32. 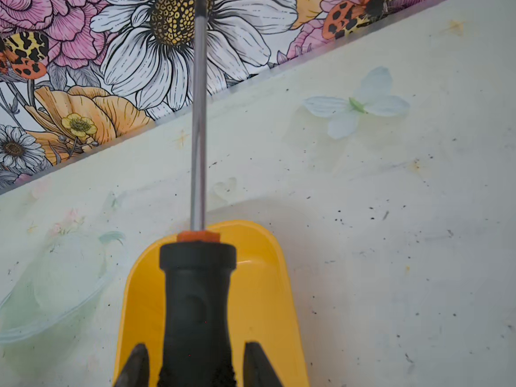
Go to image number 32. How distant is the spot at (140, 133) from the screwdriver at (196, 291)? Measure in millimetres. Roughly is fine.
487 mm.
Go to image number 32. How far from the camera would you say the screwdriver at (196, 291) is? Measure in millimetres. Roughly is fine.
86 mm.
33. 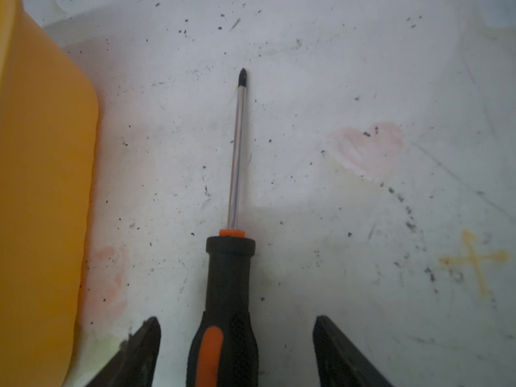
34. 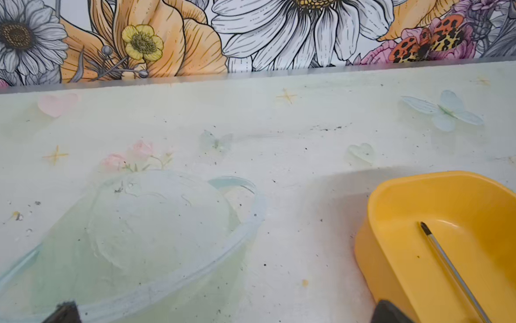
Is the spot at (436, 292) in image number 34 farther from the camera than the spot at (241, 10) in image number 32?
Nope.
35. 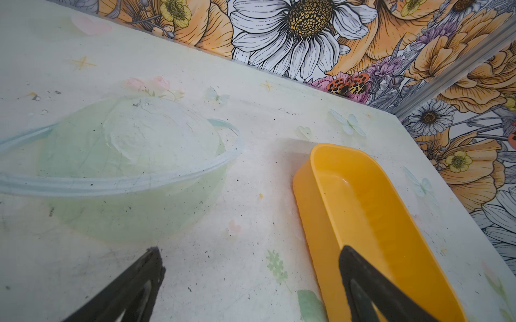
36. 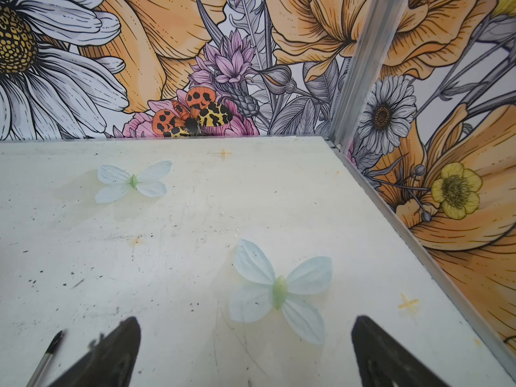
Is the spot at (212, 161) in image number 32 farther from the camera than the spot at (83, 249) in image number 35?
Yep.
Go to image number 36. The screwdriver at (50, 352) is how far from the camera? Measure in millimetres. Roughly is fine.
151 mm.
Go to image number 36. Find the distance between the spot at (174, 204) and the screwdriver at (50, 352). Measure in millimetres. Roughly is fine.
165 mm.
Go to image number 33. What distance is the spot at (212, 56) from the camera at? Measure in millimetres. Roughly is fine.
157 mm.
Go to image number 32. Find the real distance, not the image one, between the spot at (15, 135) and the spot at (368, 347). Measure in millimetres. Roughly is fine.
672 mm.
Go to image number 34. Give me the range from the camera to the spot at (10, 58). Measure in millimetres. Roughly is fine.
392 mm.
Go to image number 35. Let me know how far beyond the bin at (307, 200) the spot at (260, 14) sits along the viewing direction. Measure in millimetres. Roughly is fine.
148 mm.
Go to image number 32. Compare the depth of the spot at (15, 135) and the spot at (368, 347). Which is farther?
The spot at (15, 135).
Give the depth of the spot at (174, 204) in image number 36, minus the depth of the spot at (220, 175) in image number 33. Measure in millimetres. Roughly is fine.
142 mm.
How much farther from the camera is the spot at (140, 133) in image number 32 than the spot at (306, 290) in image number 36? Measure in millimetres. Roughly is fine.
300 mm.
